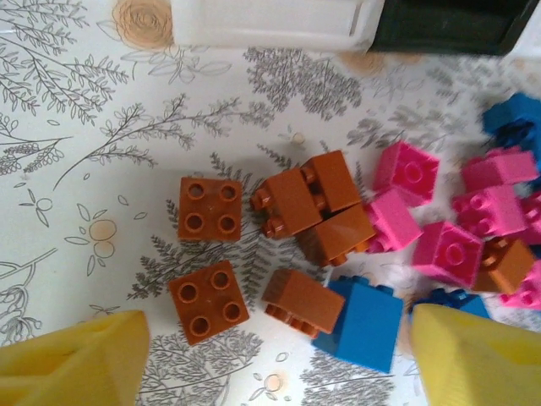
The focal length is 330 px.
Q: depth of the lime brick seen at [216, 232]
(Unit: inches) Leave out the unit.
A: Not in this picture.
